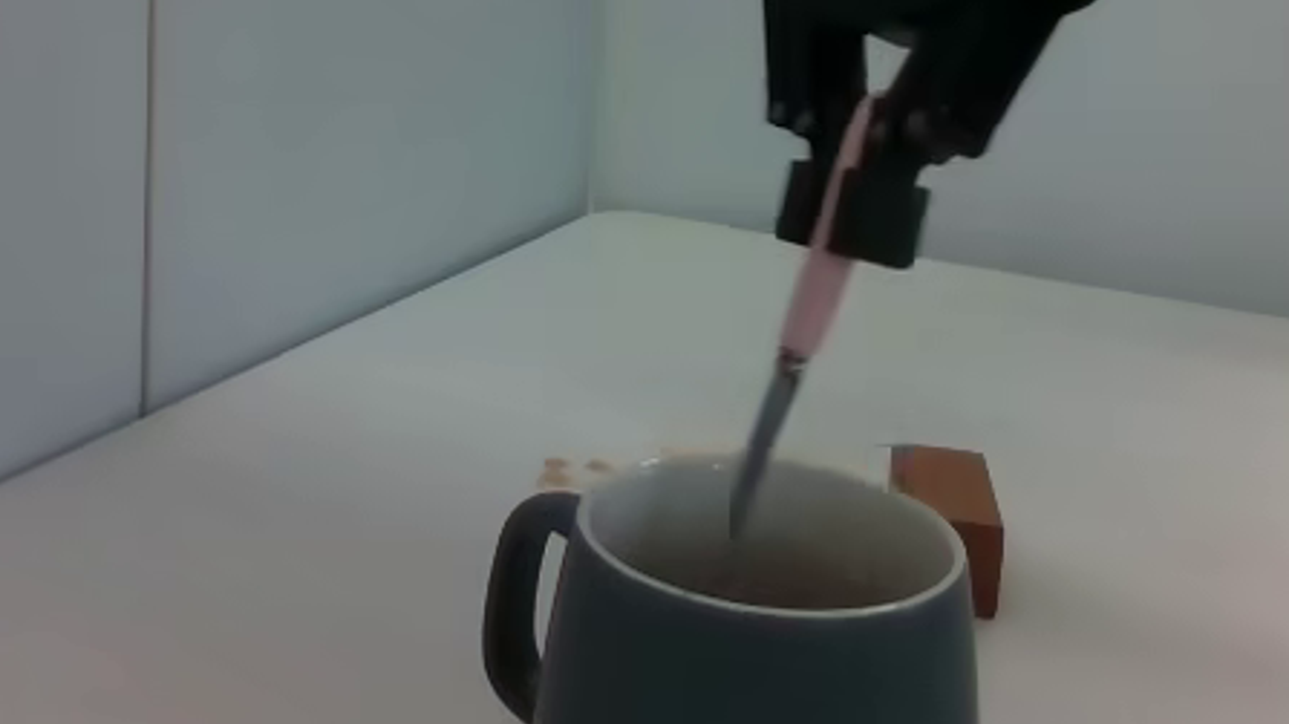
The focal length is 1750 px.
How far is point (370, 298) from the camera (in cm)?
78.2
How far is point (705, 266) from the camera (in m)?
0.883
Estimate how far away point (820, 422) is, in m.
0.672
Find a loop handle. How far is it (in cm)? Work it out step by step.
Location: (520, 598)
Opposite edges: (500, 699), (543, 490)
Span in the image = √((543 − 500)² + (699 − 490)²) = 213 px
Real span ≈ 5.2 cm
Distance = focal length × real span ÷ span in the image = 1750 × 5.2 ÷ 213 = 42.7 cm
